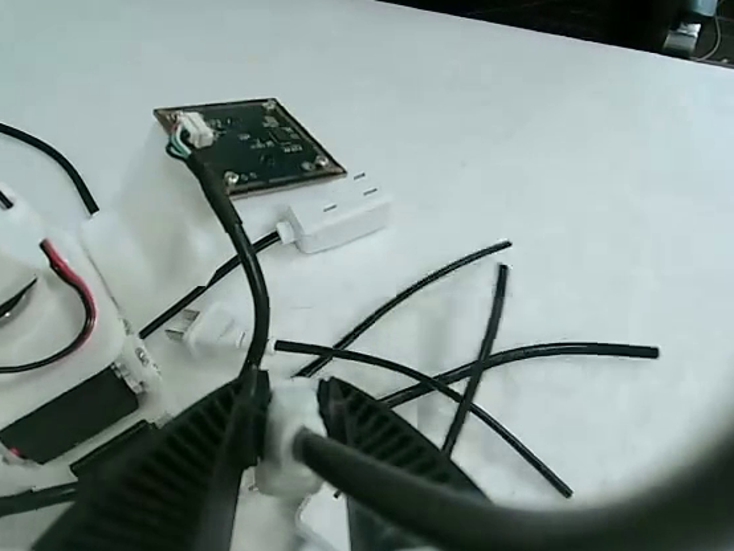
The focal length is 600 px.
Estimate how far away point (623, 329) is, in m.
0.27
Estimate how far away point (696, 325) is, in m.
0.27
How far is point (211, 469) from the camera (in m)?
0.10
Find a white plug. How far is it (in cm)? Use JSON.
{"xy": [354, 209], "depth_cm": 28.1}
